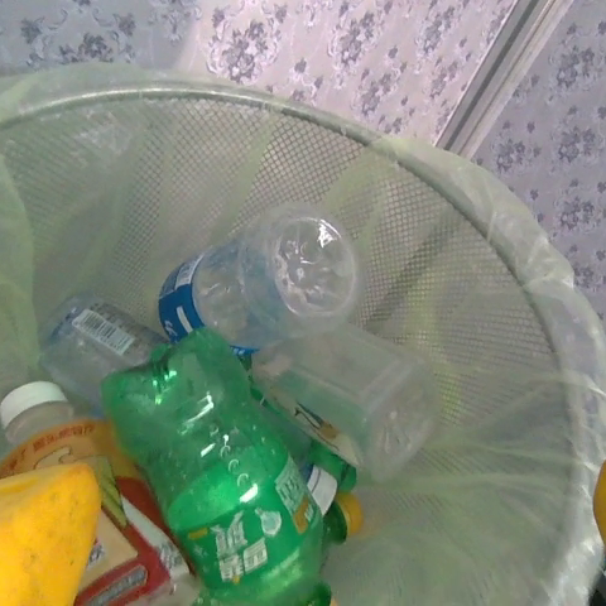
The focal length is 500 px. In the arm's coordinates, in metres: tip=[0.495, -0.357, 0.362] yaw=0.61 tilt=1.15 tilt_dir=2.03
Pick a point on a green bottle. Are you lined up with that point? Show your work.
Green bottle: at (211, 474)
Going straight down, the gripper lands at: (238, 599)
Offset right in the picture ≈ -0.019 m
Offset up in the picture ≈ 0.041 m
Picture right, in the arm's axes = (cos(yaw), sin(yaw)) = (cos(0.61), sin(0.61)) = (0.820, 0.573)
Picture up, in the arm's axes = (-sin(yaw), cos(yaw)) = (-0.573, 0.820)
Move = offset right * picture right + offset up * picture up = -0.019 * (0.820, 0.573) + 0.041 * (-0.573, 0.820) = (-0.039, 0.023) m
Target = tip + move = (0.495, -0.357) + (-0.039, 0.023) = (0.456, -0.334) m
Length of the move = sqrt((-0.039)^2 + 0.023^2) = 0.045 m
Lined up (within 0.02 m)? 0.045 >= 0.02, so no
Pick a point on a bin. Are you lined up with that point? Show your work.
Bin: at (520, 265)
Going straight down, the gripper lands at: (238, 599)
Offset right in the picture ≈ 0.099 m
Offset up in the picture ≈ 0.124 m
Picture right, in the arm's axes = (cos(yaw), sin(yaw)) = (cos(0.61), sin(0.61)) = (0.820, 0.573)
Picture up, in the arm's axes = (-sin(yaw), cos(yaw)) = (-0.573, 0.820)
Move = offset right * picture right + offset up * picture up = 0.099 * (0.820, 0.573) + 0.124 * (-0.573, 0.820) = (0.010, 0.158) m
Target = tip + move = (0.495, -0.357) + (0.010, 0.158) = (0.505, -0.199) m
Length of the move = sqrt(0.010^2 + 0.158^2) = 0.158 m
Lined up (within 0.02 m)? 0.158 >= 0.02, so no
